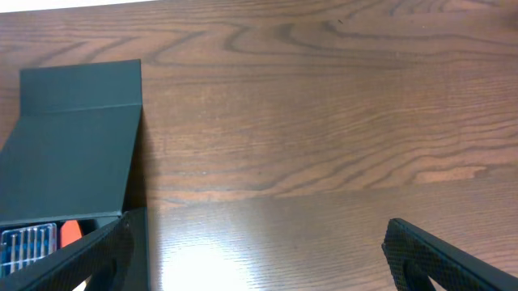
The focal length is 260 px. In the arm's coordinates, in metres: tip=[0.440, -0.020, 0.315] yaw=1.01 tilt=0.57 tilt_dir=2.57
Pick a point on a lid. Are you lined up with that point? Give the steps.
Lid: at (67, 152)
Going straight down, the gripper lands at: (256, 194)
Offset right in the picture ≈ -0.280 m
Offset up in the picture ≈ 0.062 m
Picture right, in the arm's axes = (cos(yaw), sin(yaw)) = (cos(1.01), sin(1.01)) = (0.532, 0.847)
Picture up, in the arm's axes = (-sin(yaw), cos(yaw)) = (-0.847, 0.532)
Move = offset right · picture right + offset up · picture up = -0.280 · (0.532, 0.847) + 0.062 · (-0.847, 0.532) = (-0.201, -0.204) m
New position = tip + move = (0.440, -0.020) + (-0.201, -0.204) = (0.239, -0.224) m
Distance to move = √((-0.201)² + (-0.204)²) = 0.286 m
Lined up (within 0.02 m)? 0.286 ≥ 0.02, so no
